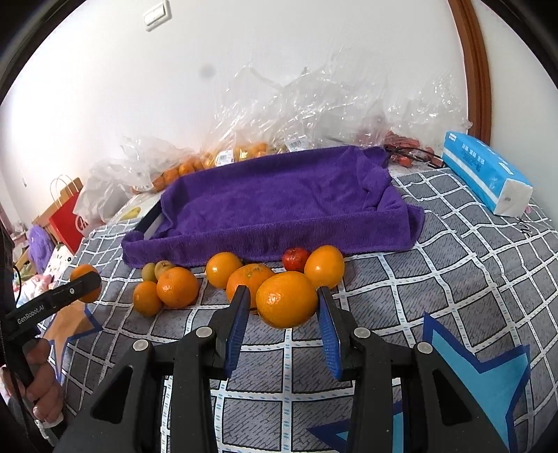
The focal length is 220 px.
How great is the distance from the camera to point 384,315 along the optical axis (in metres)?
0.134

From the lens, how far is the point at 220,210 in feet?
0.970

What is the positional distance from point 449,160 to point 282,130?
306 mm

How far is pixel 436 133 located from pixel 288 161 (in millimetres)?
323

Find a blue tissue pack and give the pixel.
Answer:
(488, 174)

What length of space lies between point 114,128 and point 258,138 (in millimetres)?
529

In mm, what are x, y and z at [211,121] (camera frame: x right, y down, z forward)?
(-182, -296, 469)

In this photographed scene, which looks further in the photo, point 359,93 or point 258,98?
point 258,98

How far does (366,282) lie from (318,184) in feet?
0.568

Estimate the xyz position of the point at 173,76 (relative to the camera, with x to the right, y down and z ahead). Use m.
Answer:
(-0.285, -0.419, 0.389)

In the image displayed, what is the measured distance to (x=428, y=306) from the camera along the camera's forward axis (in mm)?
127

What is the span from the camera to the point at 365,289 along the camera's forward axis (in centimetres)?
15.6

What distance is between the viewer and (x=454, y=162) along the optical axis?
0.239 metres

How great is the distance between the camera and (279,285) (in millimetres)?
108

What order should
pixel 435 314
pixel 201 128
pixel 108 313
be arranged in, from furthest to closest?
pixel 201 128, pixel 108 313, pixel 435 314

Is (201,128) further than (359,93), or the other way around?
(201,128)

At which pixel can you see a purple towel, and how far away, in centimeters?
(279, 202), 27.8 centimeters

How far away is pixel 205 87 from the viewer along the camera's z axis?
41.3 centimetres

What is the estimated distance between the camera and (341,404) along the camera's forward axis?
9.2 centimetres
